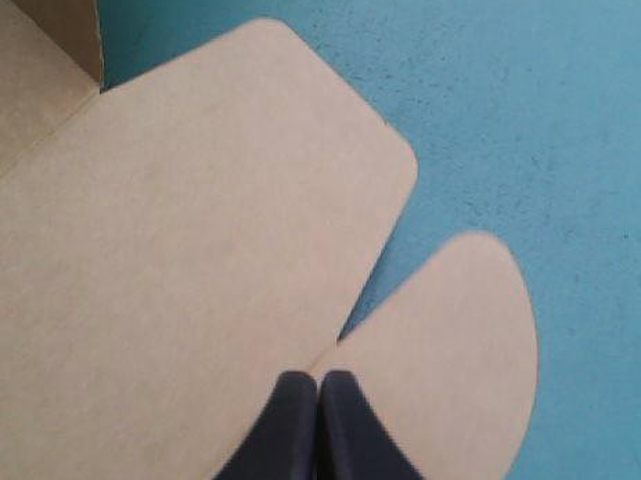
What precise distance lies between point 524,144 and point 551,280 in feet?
0.293

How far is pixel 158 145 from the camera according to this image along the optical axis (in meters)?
0.375

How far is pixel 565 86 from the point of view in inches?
17.64

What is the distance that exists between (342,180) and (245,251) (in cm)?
7.6

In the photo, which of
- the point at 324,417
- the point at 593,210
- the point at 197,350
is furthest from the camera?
the point at 593,210

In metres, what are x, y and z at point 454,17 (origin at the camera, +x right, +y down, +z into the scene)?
(0.090, -0.150, 0.463)

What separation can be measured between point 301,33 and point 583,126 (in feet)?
0.622

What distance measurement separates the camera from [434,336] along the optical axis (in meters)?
0.373

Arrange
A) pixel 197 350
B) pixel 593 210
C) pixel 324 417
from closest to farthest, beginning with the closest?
pixel 324 417
pixel 197 350
pixel 593 210

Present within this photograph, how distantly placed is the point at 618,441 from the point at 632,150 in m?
0.181

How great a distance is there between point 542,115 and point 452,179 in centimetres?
7.8

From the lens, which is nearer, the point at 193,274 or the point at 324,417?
the point at 324,417

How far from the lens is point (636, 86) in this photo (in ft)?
1.486

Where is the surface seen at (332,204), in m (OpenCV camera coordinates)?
(0.007, -0.021, 0.394)

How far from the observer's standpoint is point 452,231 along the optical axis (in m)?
0.401

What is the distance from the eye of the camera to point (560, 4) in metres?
0.475

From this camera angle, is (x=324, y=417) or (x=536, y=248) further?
(x=536, y=248)

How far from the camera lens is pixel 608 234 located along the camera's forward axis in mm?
408

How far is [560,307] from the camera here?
38.8cm

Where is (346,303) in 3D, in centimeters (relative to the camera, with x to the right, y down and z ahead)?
(1.4, 3.5, 37.4)

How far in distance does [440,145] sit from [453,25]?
0.094 metres

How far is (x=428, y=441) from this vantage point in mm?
349
